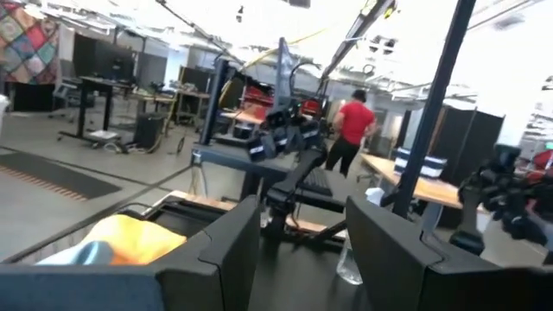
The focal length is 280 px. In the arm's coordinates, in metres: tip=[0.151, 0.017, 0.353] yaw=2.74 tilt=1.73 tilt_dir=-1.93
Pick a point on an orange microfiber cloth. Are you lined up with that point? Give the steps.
Orange microfiber cloth: at (141, 241)
Spot straight below the gripper: below the image
Gap right in the image ~ -0.188 m
Gap up in the image ~ 0.315 m
Image right, in the arm's axes = (cos(yaw), sin(yaw)) = (cos(2.74), sin(2.74)) = (-0.920, 0.391)
Image up, in the arm's axes = (-sin(yaw), cos(yaw)) = (-0.391, -0.920)
Move = gap right * image right + gap up * image up = -0.188 * (-0.920, 0.391) + 0.315 * (-0.391, -0.920) = (0.050, -0.363) m
Goal = tip + move = (0.151, 0.017) + (0.050, -0.363) = (0.201, -0.346) m
Distance to move = sqrt(0.050**2 + (-0.363)**2) = 0.366 m
Lined up (within 0.02 m)? 0.366 >= 0.02, so no
